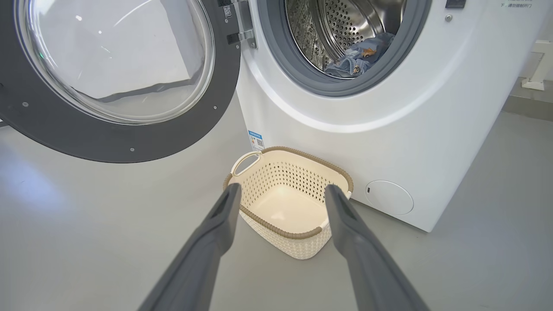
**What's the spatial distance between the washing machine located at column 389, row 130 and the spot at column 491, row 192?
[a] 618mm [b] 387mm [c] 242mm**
[b]

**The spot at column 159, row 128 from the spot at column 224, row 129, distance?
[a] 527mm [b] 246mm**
[a]

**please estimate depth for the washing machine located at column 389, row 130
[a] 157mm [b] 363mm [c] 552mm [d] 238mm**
[b]

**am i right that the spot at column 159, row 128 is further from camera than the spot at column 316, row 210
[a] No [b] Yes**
[a]

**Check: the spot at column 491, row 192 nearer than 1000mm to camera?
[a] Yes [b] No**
[a]

